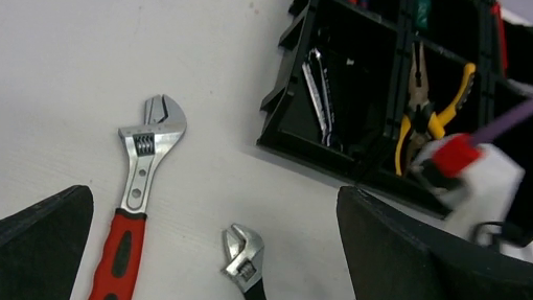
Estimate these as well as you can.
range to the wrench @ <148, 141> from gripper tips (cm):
25.7
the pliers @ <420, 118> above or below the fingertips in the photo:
above
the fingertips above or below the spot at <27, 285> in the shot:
above
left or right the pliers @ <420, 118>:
right
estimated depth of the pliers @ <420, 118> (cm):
46.3
